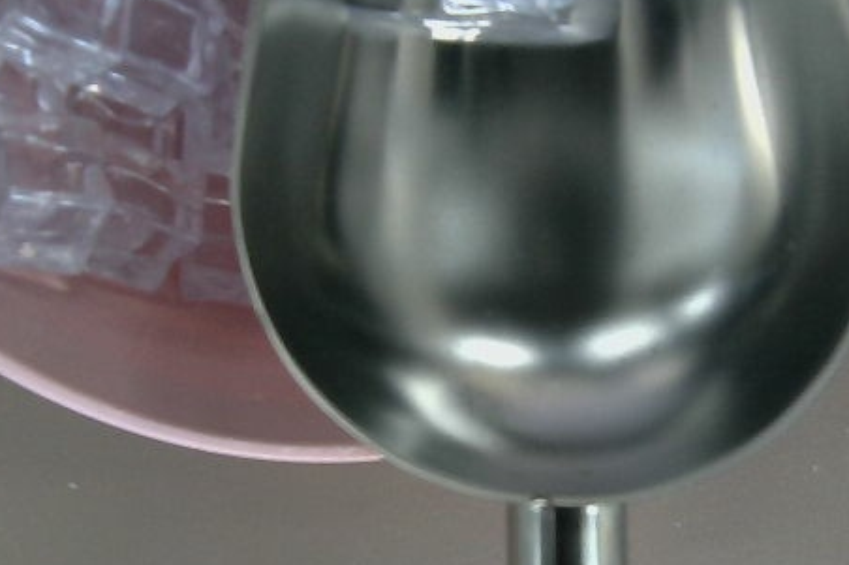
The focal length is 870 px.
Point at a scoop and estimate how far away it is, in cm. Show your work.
Pixel: (566, 243)
Edges: (278, 347), (836, 347)
Size in pixels = 836 − 278 = 558 px
True size ≈ 8.3 cm
Distance from the camera = focal length × true size / size in pixels = 870 × 8.3 / 558 = 12.9 cm
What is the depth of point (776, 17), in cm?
13.8
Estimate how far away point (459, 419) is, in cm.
12.5
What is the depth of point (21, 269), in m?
0.191
